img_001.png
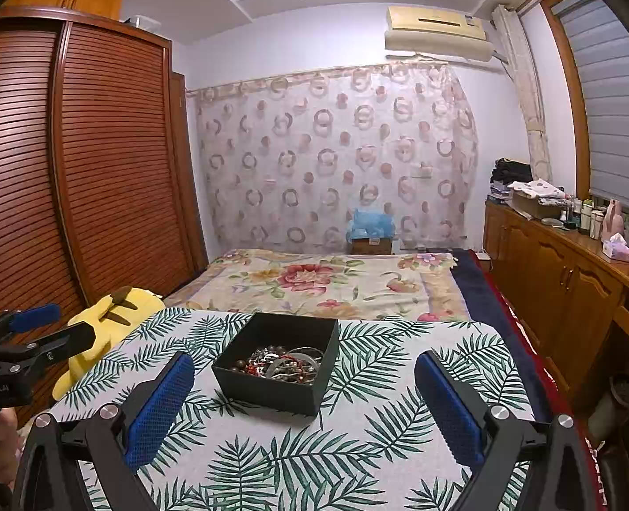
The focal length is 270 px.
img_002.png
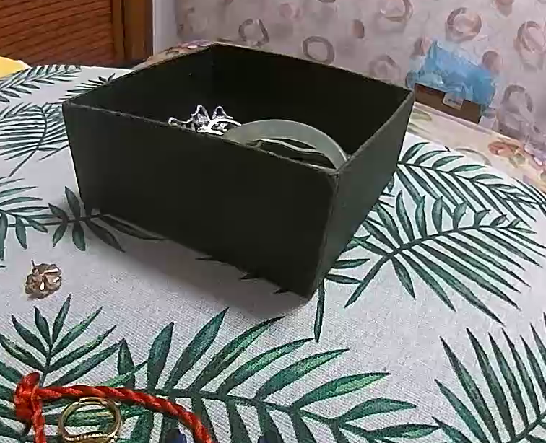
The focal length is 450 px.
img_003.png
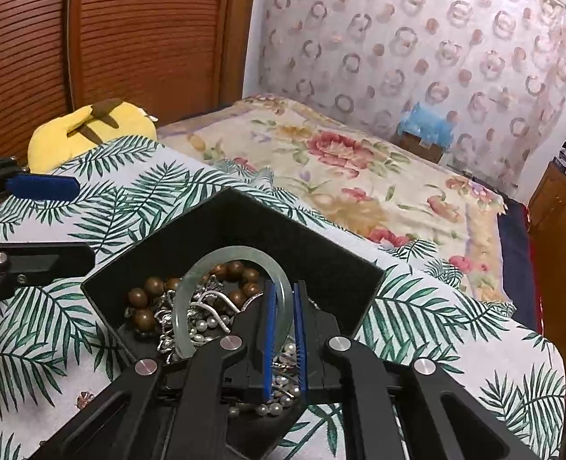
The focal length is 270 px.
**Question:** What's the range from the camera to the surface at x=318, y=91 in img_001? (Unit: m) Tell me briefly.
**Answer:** About 1.89 m from the camera.

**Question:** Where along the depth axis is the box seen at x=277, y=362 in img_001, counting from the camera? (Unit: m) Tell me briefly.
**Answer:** Around 0.32 m.

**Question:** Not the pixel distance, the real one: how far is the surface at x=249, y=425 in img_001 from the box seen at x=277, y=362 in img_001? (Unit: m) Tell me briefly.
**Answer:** Just about 0.09 m.

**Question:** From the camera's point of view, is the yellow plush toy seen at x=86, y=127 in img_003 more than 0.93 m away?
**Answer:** no

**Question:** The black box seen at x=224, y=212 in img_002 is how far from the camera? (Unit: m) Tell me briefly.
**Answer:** 0.17 m or so.

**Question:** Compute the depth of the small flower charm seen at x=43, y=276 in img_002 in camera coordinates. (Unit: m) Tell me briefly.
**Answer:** That's 0.16 m.

